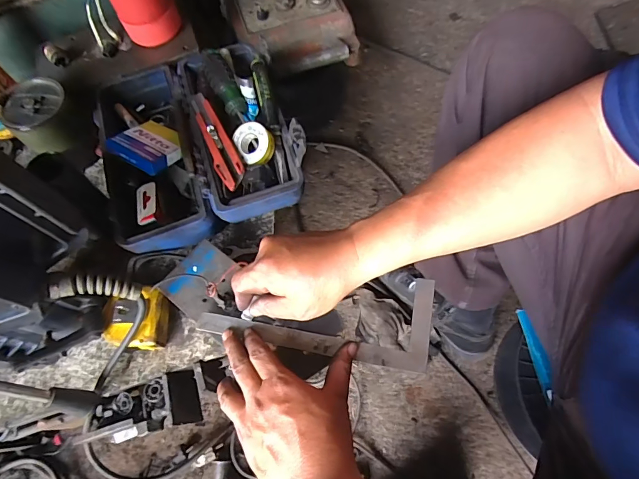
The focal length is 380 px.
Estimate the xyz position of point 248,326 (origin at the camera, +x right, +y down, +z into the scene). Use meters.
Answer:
(-0.075, 0.092, 0.405)

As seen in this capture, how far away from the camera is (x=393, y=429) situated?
2.253 feet

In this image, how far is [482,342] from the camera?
0.66 m

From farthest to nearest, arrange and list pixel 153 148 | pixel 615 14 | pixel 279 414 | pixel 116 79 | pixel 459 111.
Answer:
pixel 615 14
pixel 116 79
pixel 153 148
pixel 459 111
pixel 279 414

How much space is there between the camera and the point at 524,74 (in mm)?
381

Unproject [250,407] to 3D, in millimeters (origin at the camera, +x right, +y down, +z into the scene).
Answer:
(-60, 145, 330)

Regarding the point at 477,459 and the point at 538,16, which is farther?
the point at 477,459

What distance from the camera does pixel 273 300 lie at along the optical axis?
1.163ft

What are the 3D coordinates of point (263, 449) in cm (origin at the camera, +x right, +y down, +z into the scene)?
(-4.6, 17.3, 31.4)

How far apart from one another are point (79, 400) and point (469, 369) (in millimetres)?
624

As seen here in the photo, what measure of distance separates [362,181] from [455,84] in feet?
1.48

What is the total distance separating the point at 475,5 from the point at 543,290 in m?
0.96

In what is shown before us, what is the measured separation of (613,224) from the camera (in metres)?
0.37

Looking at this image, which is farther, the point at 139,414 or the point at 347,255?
the point at 139,414

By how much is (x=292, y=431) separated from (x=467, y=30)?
3.635ft

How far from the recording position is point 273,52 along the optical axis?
658 mm

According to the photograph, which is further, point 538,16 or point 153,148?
point 153,148

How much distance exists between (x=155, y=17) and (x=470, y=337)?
2.253 ft

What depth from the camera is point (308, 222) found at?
2.845 ft

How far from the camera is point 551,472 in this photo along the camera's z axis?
0.39 meters

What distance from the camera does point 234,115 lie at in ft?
1.69

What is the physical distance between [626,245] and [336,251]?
0.922ft

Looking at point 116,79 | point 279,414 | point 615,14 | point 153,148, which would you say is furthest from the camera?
point 615,14
